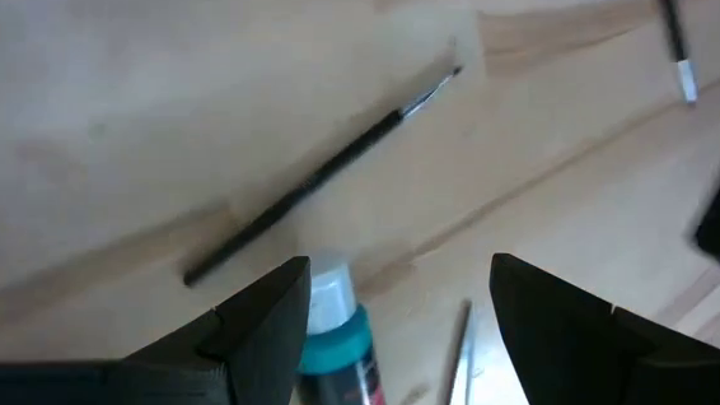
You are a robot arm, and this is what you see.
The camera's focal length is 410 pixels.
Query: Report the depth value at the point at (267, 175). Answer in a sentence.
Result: By my estimate, the point at (267, 175) is 15.5 cm from the camera.
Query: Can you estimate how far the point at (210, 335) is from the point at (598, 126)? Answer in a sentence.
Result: The 3D distance between the point at (598, 126) and the point at (210, 335) comes to 24.3 cm.
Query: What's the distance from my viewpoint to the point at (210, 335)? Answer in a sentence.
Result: The distance between the lens and the point at (210, 335) is 6.5 cm.
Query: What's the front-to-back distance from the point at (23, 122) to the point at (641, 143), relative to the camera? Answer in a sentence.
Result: Seen from the camera, the point at (641, 143) lies further off than the point at (23, 122) by about 13.5 cm.
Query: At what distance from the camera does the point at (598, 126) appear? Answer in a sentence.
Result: Relative to the camera, the point at (598, 126) sits at a depth of 23.5 cm.
